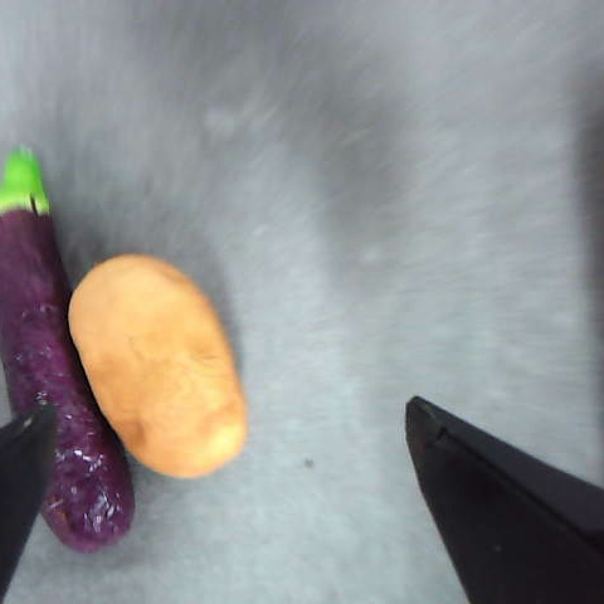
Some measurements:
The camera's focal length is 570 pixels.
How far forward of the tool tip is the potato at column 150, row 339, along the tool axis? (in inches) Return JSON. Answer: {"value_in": 3.4}
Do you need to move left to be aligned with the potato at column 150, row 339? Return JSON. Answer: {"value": true}
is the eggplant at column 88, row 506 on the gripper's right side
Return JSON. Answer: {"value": false}
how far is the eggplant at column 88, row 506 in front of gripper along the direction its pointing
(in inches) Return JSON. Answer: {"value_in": 2.8}
